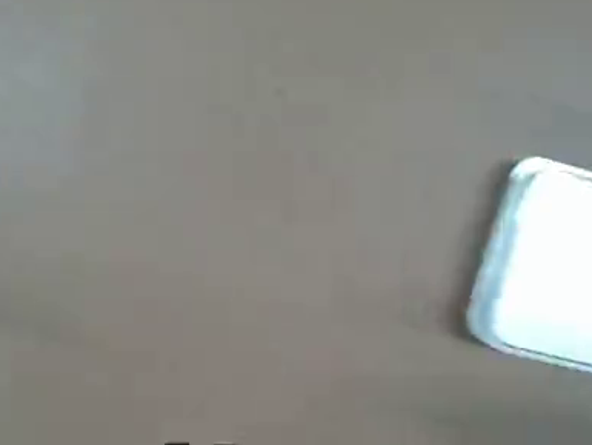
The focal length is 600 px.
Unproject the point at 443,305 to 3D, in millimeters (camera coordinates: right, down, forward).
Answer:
(120, 69, 500)

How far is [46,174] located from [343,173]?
240 mm

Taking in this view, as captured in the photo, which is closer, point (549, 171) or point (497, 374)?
point (549, 171)

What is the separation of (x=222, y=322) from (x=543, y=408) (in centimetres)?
28.0

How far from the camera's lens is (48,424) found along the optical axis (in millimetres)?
481

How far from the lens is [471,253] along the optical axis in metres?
0.50

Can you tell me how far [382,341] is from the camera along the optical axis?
498 mm

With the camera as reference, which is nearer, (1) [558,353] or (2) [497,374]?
(1) [558,353]

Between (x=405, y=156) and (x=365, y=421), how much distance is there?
22.1 cm

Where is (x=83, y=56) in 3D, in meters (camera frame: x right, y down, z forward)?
(-0.169, -0.131, 0.472)

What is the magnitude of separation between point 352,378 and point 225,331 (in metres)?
0.11

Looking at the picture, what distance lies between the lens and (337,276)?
493mm

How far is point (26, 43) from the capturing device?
0.47 m

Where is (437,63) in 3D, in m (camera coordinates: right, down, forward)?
(0.109, -0.122, 0.492)

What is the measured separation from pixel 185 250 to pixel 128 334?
0.284 ft

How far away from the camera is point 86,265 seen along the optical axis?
0.48 metres

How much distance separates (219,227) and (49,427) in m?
0.23

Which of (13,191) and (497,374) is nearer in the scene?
(13,191)

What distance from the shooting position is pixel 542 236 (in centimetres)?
46.9

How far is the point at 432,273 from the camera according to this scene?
499 mm

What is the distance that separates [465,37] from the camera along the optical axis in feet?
1.62
